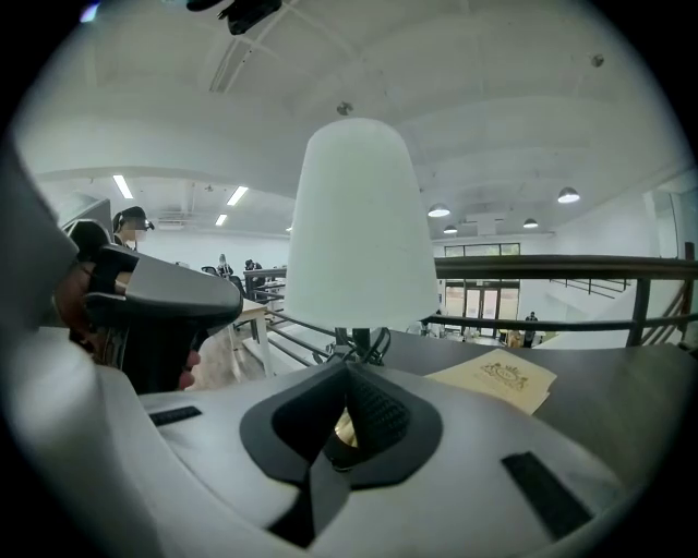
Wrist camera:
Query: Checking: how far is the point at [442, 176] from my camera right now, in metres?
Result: 3.20
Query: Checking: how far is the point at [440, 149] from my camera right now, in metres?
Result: 2.44
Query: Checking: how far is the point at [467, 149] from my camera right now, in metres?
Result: 2.28
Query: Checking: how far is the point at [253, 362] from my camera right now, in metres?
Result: 1.42
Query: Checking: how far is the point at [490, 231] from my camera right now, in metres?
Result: 4.00
